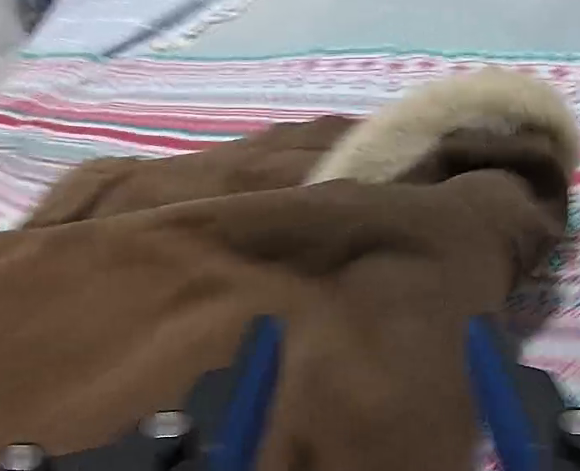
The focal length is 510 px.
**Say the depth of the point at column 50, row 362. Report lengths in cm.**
about 21.3 cm

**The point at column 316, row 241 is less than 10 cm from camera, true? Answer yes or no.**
no

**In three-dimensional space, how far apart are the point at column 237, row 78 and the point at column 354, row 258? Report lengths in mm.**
about 356 mm

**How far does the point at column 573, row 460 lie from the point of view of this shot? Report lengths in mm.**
about 68 mm

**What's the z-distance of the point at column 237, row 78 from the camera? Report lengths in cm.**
about 51.0 cm

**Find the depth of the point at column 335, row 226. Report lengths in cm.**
about 21.0 cm

